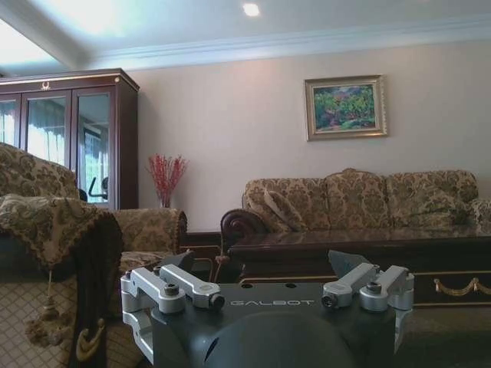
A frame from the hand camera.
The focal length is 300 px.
(1) width of the painting? Roughly is fine. Say it as you would aloud.
Solution: Seventy-five centimetres.
(2) What is the Euclidean distance between the sofa and the painting? Roughly is fine. Say it as you would aloud.
Solution: Ninety-nine centimetres.
(3) Estimate depth: the sofa. Roughly is fine. Say it as you would aloud.
Solution: Two hundred fifty-four centimetres.
